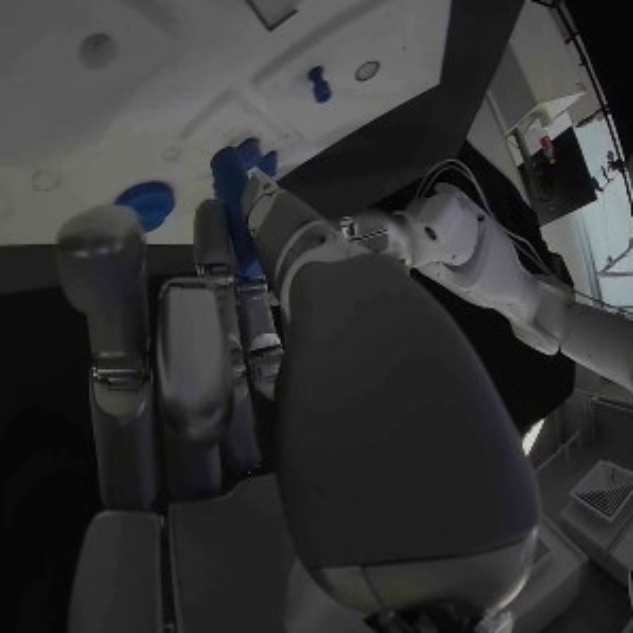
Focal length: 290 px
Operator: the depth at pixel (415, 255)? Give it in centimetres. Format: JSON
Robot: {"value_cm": 41.2}
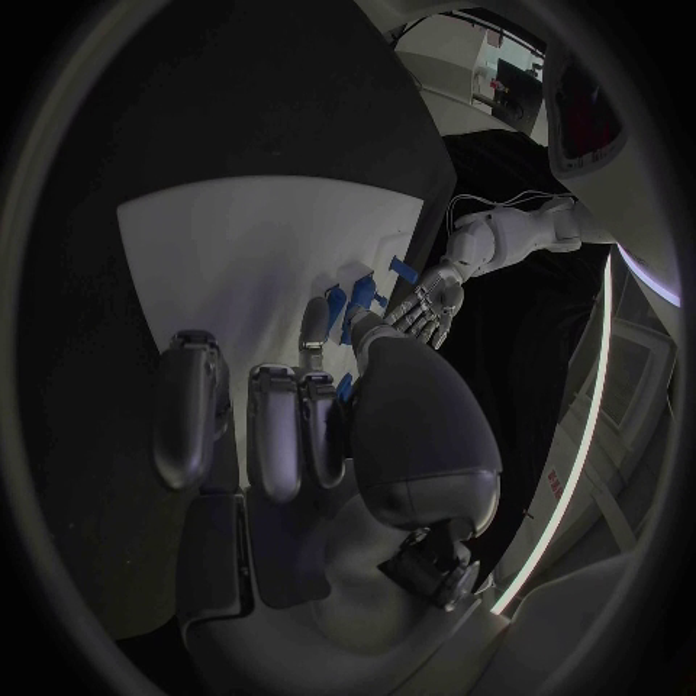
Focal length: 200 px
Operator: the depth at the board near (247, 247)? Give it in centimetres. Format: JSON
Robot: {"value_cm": 8.5}
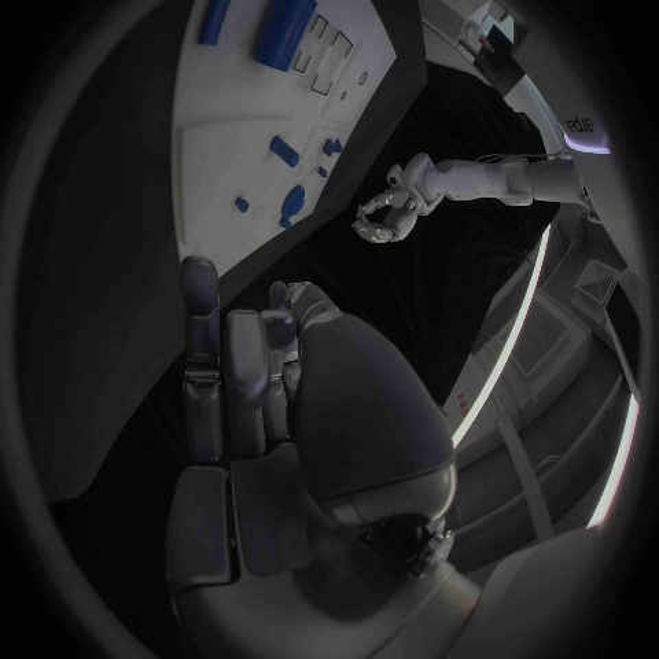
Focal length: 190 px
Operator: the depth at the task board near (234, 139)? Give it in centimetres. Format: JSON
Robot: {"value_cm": 12.6}
